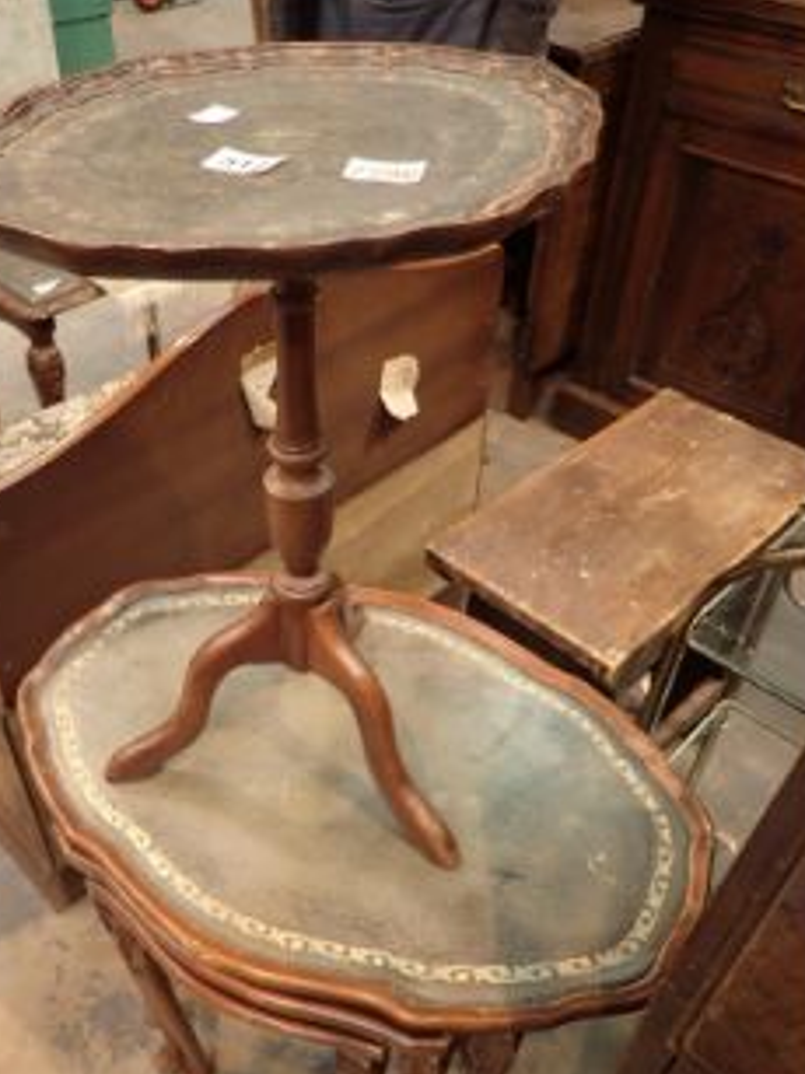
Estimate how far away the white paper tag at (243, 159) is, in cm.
68.1
